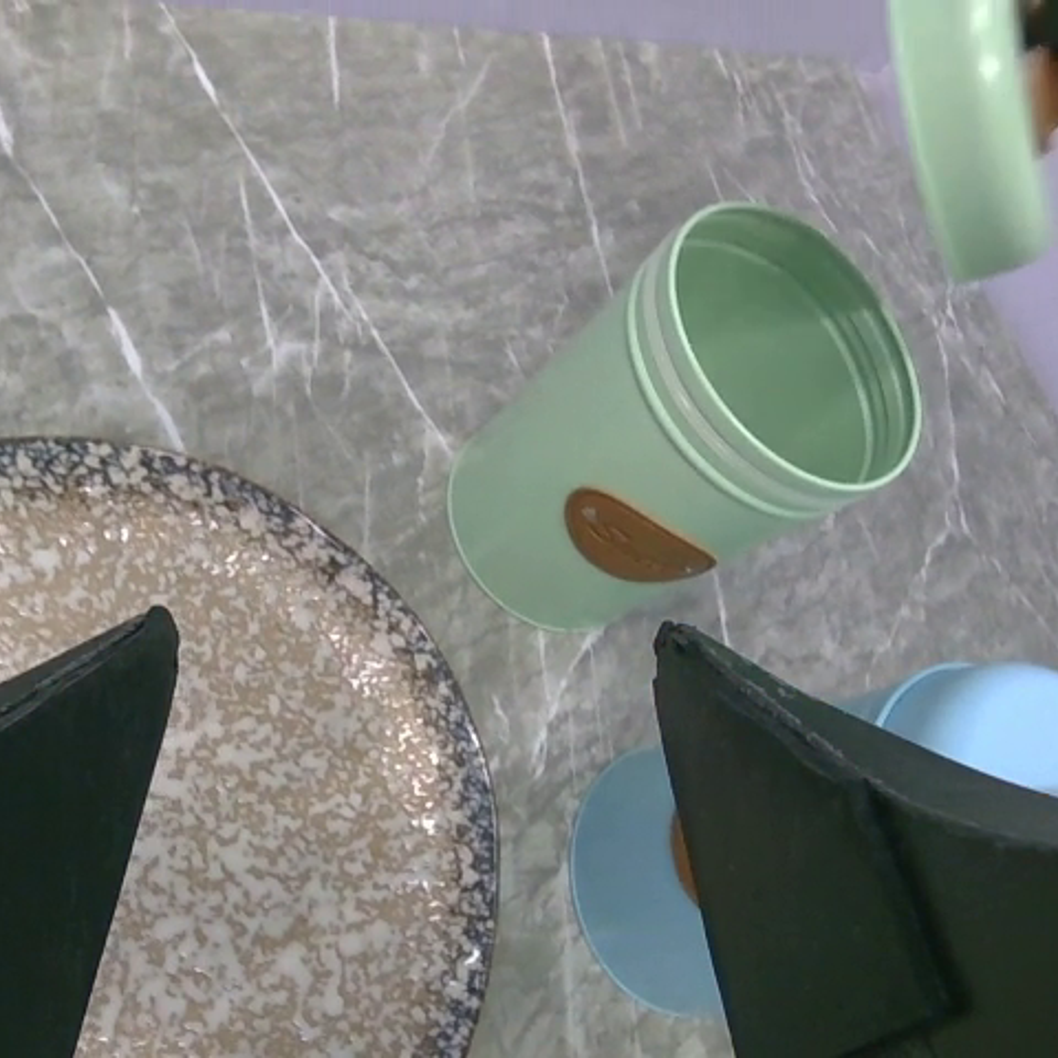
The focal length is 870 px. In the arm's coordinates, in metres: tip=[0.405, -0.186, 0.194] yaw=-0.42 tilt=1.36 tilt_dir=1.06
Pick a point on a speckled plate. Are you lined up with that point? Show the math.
Speckled plate: pixel (305, 913)
Where the gripper would land if lowered straight down: (218, 789)
Error right in the image ≈ 0.033 m
Error up in the image ≈ -0.037 m
Image right, in the arm's axes = (cos(yaw), sin(yaw)) = (cos(-0.42), sin(-0.42)) = (0.913, -0.408)
Image up, in the arm's axes = (-sin(yaw), cos(yaw)) = (0.408, 0.913)
Move = error right · image right + error up · image up = 0.033 · (0.913, -0.408) + (-0.037) · (0.408, 0.913) = (0.015, -0.047) m
New position = tip + move = (0.405, -0.186) + (0.015, -0.047) = (0.420, -0.233) m
Distance to move = √(0.015² + (-0.047)²) = 0.049 m
Lined up (within 0.02 m)? 0.049 ≥ 0.02, so no
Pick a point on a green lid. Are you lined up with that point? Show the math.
Green lid: pixel (962, 60)
Where the gripper would land if lowered straight down: (218, 789)
Error right in the image ≈ 0.108 m
Error up in the image ≈ 0.140 m
Image right, in the arm's axes = (cos(yaw), sin(yaw)) = (cos(-0.42), sin(-0.42)) = (0.913, -0.408)
Image up, in the arm's axes = (-sin(yaw), cos(yaw)) = (0.408, 0.913)
Move = error right · image right + error up · image up = 0.108 · (0.913, -0.408) + 0.140 · (0.408, 0.913) = (0.156, 0.084) m
New position = tip + move = (0.405, -0.186) + (0.156, 0.084) = (0.561, -0.102) m
Distance to move = √(0.156² + 0.084²) = 0.177 m
Lined up (within 0.02 m)? 0.177 ≥ 0.02, so no
